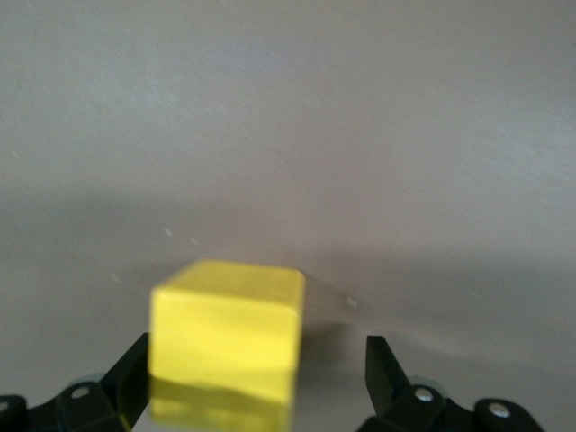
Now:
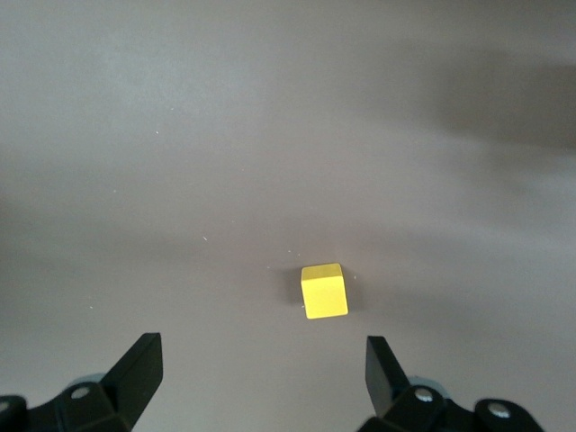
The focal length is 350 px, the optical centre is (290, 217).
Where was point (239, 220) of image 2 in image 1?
[30, 145]
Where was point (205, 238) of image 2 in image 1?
out of view
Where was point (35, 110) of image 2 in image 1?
out of view
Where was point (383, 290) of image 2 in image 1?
[428, 337]
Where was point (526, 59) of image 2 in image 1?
out of view
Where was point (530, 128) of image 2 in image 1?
out of view
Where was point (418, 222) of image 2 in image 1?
[524, 136]
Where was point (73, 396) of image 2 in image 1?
on the gripper
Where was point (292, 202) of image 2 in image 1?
[164, 91]
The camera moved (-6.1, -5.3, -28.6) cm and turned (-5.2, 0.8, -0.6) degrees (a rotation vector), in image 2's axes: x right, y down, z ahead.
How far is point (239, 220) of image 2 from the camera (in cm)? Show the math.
Same point in image 1: (30, 145)
Lens distortion: small
Corrected for the turn = (30, 145) rotated by (5.2, -0.8, 0.6) degrees = (17, 107)
Shift in x = 17 - 239 = -222 px
Pixels from centre = 17 - 290 = -273 px
Depth = (focal length * move right - pixels from centre * move ahead) / shift = (350 * (-6.1) - (-273) * (-28.6)) / (-222) = (-2135 - 7807.8) / (-222) = -9942.8 / (-222) = 44.8 cm
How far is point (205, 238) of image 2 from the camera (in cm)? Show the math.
Same point in image 1: out of view, so can't triangulate
Estimated depth ~ 45.1 cm
